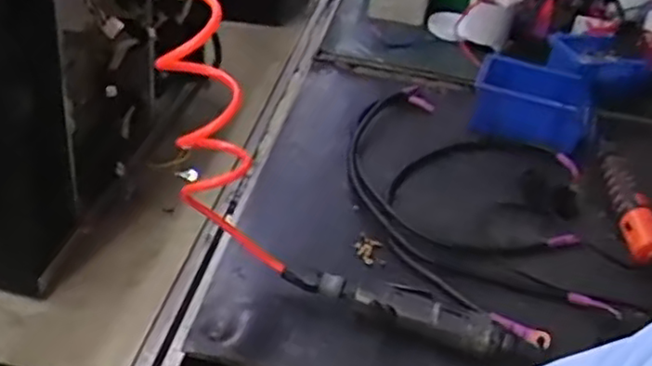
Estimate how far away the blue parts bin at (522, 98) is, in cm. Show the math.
Opposite edges: (474, 84), (590, 112)
Actual span ≈ 17.1 cm
Apparent span = sqrt((590 - 474)^2 + (112 - 84)^2) = 119 px
Focal length ≈ 690 px
Depth = focal length * actual span / apparent span = 690 * 17.1 / 119 = 99.2 cm
